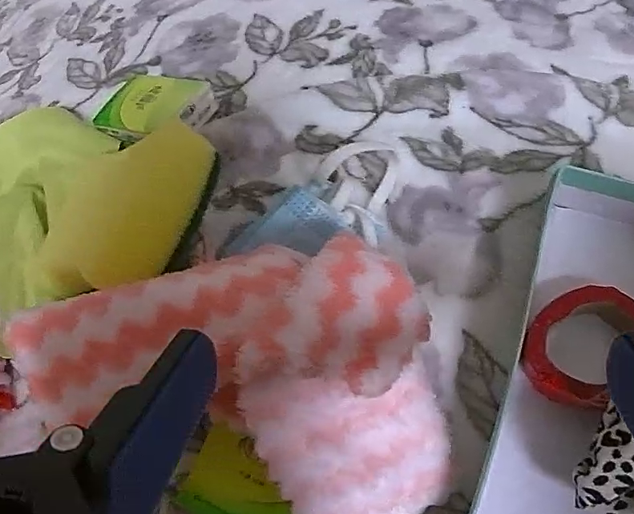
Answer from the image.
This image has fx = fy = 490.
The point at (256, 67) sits 29.9 cm from the camera.
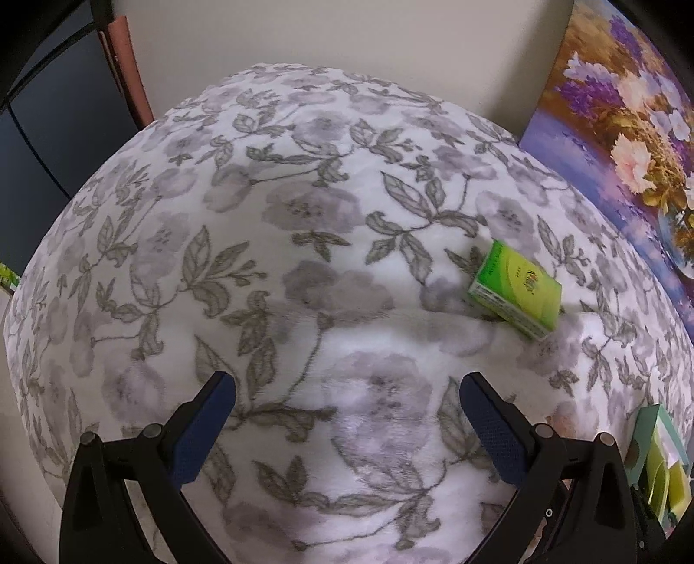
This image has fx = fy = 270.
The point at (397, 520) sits 11.3 cm from the camera.
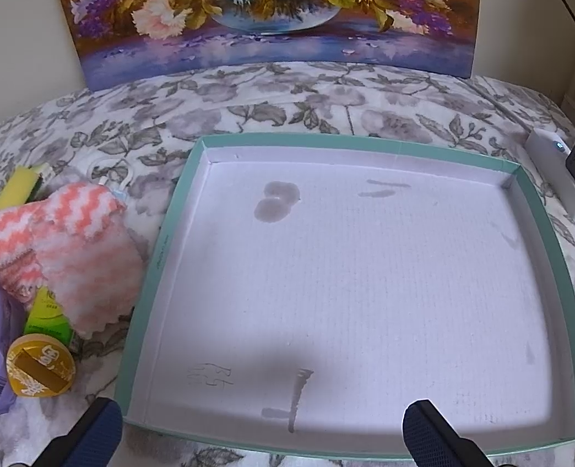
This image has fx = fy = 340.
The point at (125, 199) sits 28.8 cm from the camera.
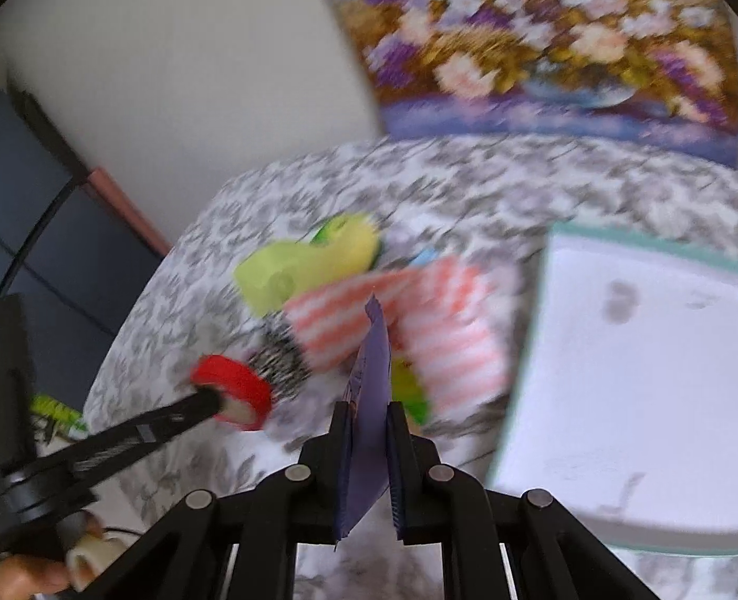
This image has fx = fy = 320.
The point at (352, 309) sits 20.9 cm from the camera.
